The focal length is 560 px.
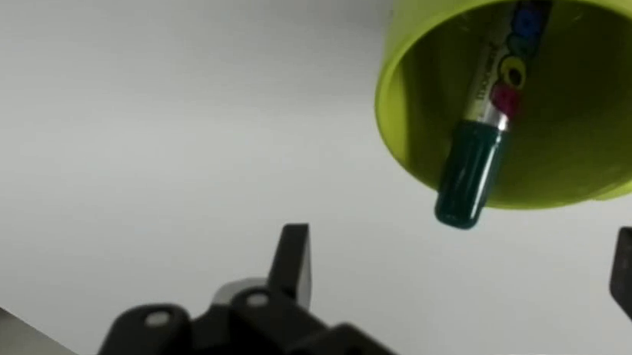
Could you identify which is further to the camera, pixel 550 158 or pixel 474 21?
pixel 474 21

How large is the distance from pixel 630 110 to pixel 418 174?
76 mm

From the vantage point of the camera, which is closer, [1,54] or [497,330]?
[1,54]

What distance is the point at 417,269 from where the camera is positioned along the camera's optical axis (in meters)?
0.424

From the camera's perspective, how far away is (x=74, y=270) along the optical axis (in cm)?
54.7

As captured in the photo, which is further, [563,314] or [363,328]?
[363,328]

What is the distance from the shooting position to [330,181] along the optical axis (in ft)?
1.183

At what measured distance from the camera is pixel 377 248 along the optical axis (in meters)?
0.412

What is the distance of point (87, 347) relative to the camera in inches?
28.34

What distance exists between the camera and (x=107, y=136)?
1.211ft

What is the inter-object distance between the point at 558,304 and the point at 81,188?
1.215ft

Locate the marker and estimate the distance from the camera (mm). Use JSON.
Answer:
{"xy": [474, 164], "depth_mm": 187}

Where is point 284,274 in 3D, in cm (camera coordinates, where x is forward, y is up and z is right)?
(13.0, -2.2, -0.7)

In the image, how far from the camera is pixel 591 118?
0.201m

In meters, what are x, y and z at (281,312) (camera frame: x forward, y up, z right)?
(0.113, -0.027, -0.007)

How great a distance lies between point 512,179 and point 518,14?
0.058m

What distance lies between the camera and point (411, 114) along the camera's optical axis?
193mm

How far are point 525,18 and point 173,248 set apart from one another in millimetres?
359
